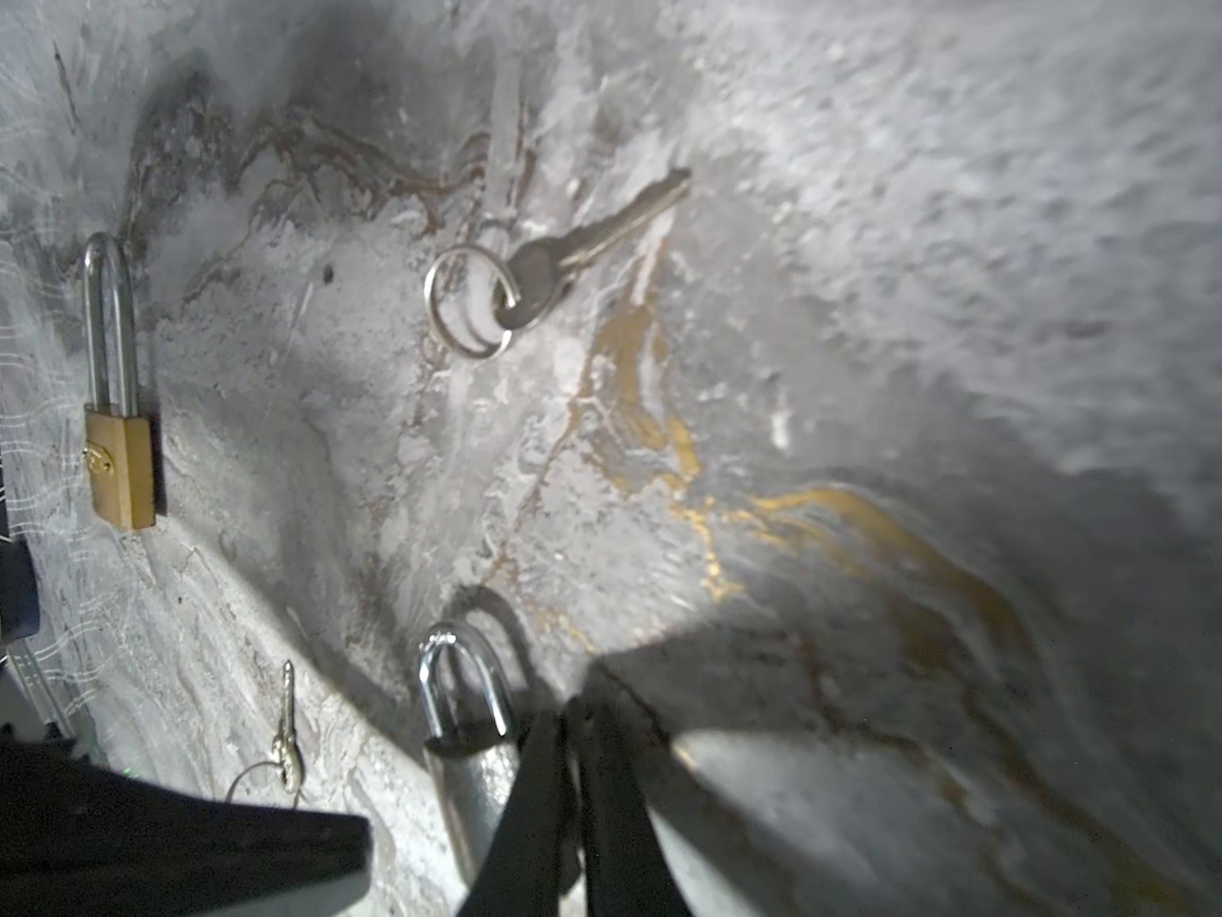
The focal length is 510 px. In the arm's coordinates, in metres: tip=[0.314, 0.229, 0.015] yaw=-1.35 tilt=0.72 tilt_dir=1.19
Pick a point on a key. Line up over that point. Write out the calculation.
Key: pixel (583, 238)
Going straight down, the gripper lands at: (586, 720)
Offset right in the picture ≈ 0.002 m
Offset up in the picture ≈ 0.085 m
Picture right, in the arm's axes = (cos(yaw), sin(yaw)) = (cos(-1.35), sin(-1.35)) = (0.219, -0.976)
Picture up, in the arm's axes = (-sin(yaw), cos(yaw)) = (0.976, 0.219)
Move = offset right · picture right + offset up · picture up = 0.002 · (0.219, -0.976) + 0.085 · (0.976, 0.219) = (0.083, 0.017) m
Target = tip + move = (0.314, 0.229) + (0.083, 0.017) = (0.397, 0.246) m
Distance to move = √(0.083² + 0.017²) = 0.085 m
Already lined up (within 0.02 m)? 0.085 ≥ 0.02, so no
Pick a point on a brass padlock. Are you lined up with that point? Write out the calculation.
Brass padlock: pixel (121, 468)
Going straight down, the gripper lands at: (586, 720)
Offset right in the picture ≈ -0.223 m
Offset up in the picture ≈ 0.032 m
Picture right, in the arm's axes = (cos(yaw), sin(yaw)) = (cos(-1.35), sin(-1.35)) = (0.219, -0.976)
Picture up, in the arm's axes = (-sin(yaw), cos(yaw)) = (0.976, 0.219)
Move = offset right · picture right + offset up · picture up = -0.223 · (0.219, -0.976) + 0.032 · (0.976, 0.219) = (-0.018, 0.225) m
Target = tip + move = (0.314, 0.229) + (-0.018, 0.225) = (0.296, 0.454) m
Distance to move = √((-0.018)² + 0.225²) = 0.226 m
Lined up (within 0.02 m)? 0.226 ≥ 0.02, so no
